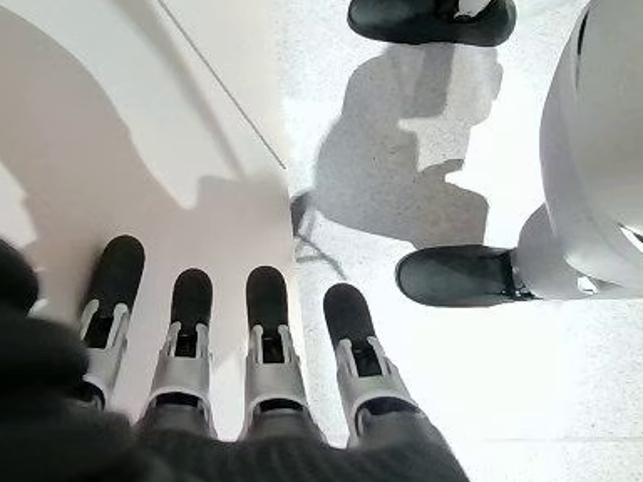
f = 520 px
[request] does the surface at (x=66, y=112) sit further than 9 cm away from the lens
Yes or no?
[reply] Yes
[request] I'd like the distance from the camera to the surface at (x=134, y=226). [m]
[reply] 0.182 m
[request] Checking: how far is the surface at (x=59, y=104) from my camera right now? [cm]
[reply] 13.8 cm
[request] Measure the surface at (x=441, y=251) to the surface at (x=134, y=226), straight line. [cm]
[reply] 48.8 cm
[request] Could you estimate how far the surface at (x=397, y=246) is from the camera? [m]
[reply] 0.641 m
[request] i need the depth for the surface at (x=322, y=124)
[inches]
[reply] 25.6 in
